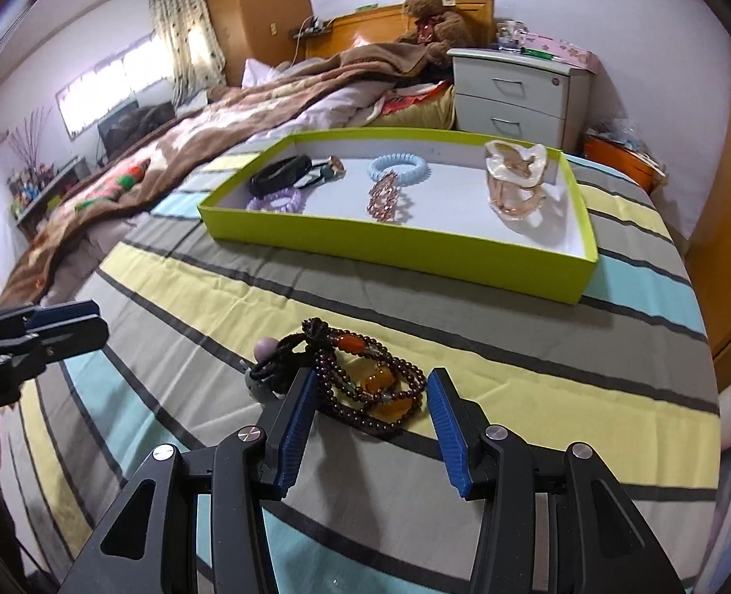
the surface at (431, 363) distance from the surface at (319, 466): 2.7in
closer: the surface at (431, 363) or the surface at (319, 466): The surface at (319, 466)
the surface at (535, 303) camera range: 5.7in
direct distance the surface at (203, 191)–the surface at (535, 303): 14.4in
